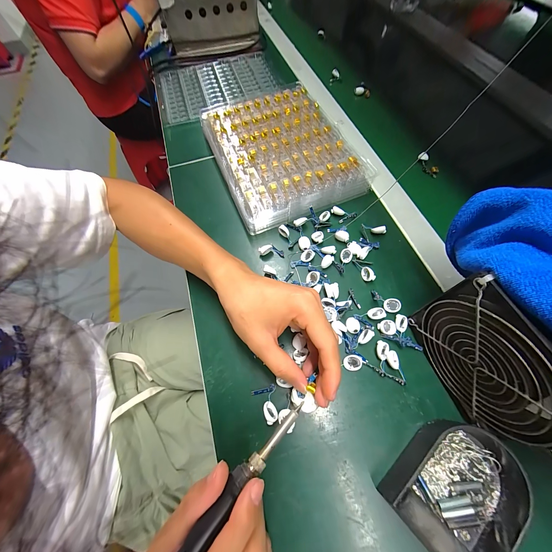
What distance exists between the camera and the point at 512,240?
17.2cm

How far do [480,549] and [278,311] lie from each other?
0.802 ft

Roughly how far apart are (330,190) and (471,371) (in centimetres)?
25.2

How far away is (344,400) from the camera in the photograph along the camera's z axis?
0.238m

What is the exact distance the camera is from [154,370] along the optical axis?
1.294ft

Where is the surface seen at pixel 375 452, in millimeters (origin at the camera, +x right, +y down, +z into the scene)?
(93, 164, 219)

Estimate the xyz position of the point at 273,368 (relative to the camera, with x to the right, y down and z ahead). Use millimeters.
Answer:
(-2, 81, 206)

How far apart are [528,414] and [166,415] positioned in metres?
0.447

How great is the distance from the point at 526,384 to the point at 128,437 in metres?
0.474

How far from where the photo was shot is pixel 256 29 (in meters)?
0.537

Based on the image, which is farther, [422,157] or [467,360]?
[422,157]

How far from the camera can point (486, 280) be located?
16.3 cm

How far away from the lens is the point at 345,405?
0.777 feet

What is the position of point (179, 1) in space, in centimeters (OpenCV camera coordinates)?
(-20.5, -58.1, 49.8)

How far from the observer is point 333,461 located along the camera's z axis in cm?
21.9

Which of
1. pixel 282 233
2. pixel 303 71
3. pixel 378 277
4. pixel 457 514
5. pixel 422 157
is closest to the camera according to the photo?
pixel 457 514

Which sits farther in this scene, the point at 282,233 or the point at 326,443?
the point at 282,233

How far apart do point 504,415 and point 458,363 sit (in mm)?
43

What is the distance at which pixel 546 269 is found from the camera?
0.476 ft

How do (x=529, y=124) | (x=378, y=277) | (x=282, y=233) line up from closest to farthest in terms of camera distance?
1. (x=378, y=277)
2. (x=282, y=233)
3. (x=529, y=124)

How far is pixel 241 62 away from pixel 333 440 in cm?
71.0

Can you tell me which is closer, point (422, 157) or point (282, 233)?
point (282, 233)

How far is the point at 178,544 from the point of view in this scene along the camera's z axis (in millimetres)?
157
